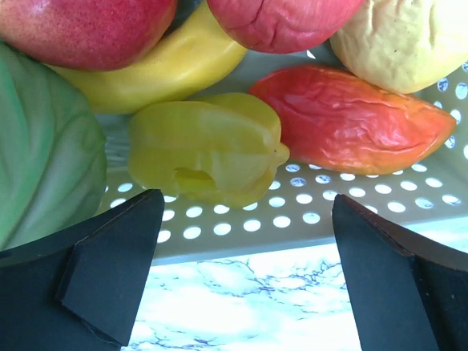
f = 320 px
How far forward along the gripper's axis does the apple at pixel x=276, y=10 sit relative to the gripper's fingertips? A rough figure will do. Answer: 3 centimeters
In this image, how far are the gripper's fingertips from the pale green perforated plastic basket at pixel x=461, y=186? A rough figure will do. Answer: 12 centimeters
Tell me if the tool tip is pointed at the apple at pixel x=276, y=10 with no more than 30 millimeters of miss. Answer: no
